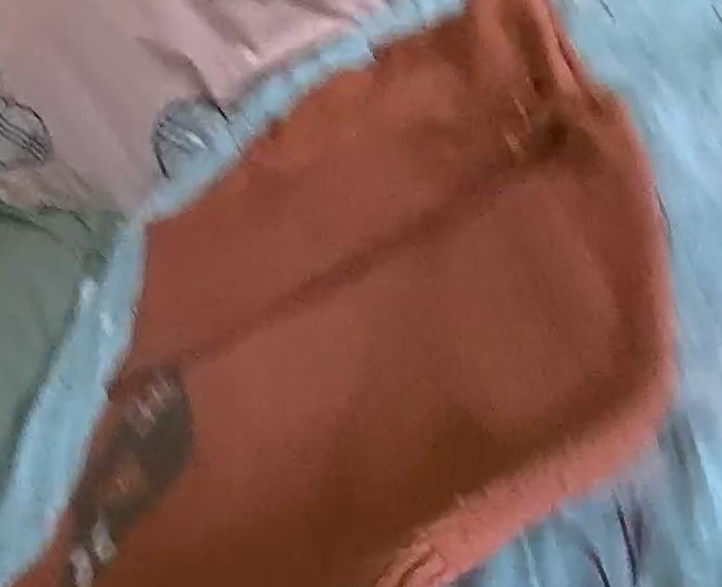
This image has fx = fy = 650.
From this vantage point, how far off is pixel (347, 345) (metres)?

Close to 0.317 metres.

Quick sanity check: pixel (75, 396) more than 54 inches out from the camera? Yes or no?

No.

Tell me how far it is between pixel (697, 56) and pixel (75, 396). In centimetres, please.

Just about 63.9 centimetres.

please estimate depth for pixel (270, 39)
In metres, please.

Roughly 0.663 metres.

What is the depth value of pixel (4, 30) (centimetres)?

I'd say 70.0 centimetres.

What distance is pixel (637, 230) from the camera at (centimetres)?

Close to 21.9 centimetres.

